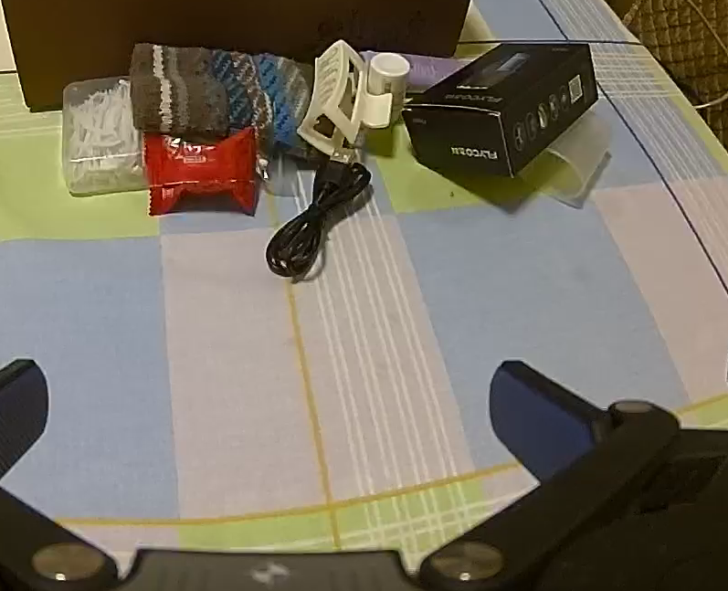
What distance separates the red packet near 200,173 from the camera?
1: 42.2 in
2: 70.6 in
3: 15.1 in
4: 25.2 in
3: 15.1 in

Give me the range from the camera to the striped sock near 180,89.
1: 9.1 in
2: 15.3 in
2: 15.3 in

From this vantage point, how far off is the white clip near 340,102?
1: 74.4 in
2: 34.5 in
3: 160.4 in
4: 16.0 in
4: 16.0 in

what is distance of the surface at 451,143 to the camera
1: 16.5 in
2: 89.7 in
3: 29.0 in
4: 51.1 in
1: 16.5 in

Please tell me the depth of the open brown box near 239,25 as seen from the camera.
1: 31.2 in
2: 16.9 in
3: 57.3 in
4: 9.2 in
2: 16.9 in

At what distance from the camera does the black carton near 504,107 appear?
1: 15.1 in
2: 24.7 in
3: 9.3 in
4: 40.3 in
1: 15.1 in

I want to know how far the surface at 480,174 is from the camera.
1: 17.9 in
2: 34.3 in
1: 17.9 in

